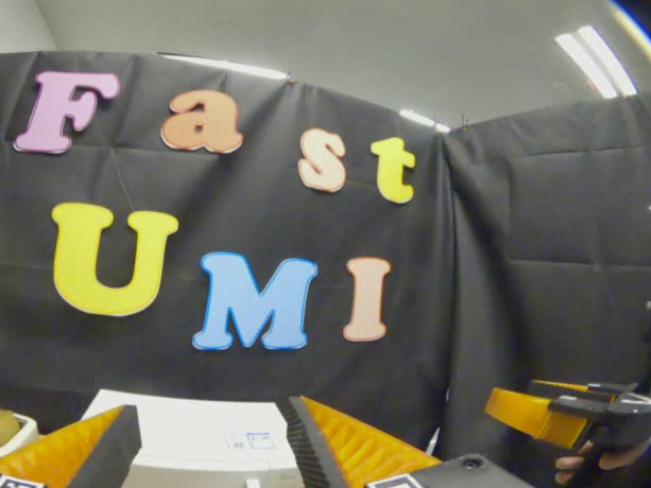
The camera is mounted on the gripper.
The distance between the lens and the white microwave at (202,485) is 16.2 in.
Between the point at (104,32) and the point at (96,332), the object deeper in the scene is the point at (104,32).
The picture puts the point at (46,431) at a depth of 22.3 in.
